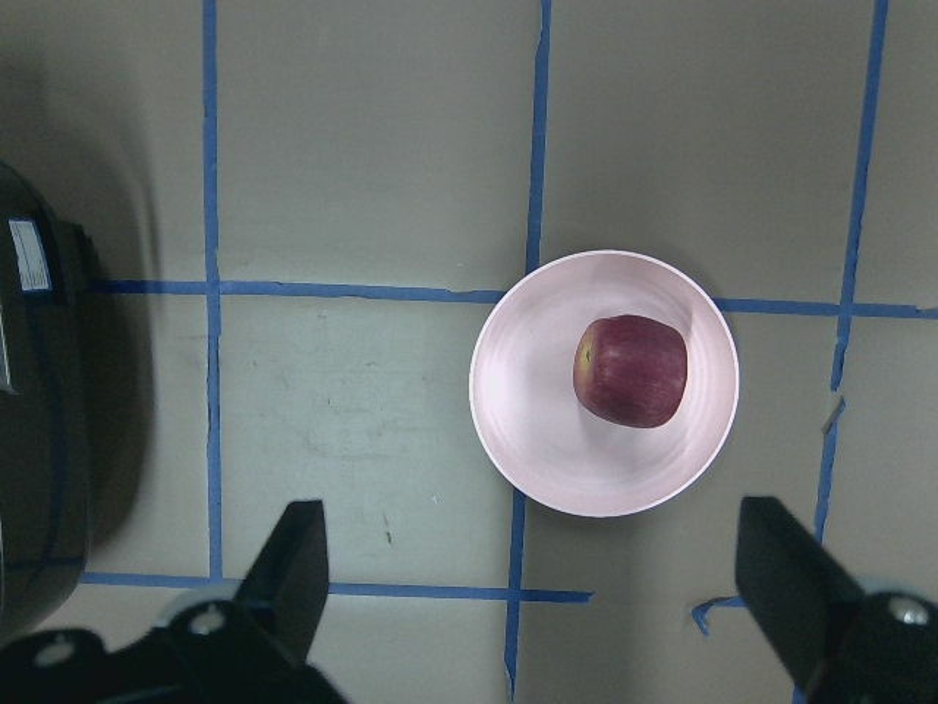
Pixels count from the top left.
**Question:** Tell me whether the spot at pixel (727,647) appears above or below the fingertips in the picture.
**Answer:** Below.

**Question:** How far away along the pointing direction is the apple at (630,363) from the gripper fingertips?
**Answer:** 283 millimetres.

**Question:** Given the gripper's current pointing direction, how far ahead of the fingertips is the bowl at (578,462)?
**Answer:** 351 millimetres.

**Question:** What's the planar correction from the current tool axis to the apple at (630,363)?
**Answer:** Right: 78 millimetres, down: 28 millimetres.

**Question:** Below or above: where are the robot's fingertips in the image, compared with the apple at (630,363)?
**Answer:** Below.

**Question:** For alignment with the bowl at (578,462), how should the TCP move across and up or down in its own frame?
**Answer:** Right: 55 millimetres, down: 122 millimetres.

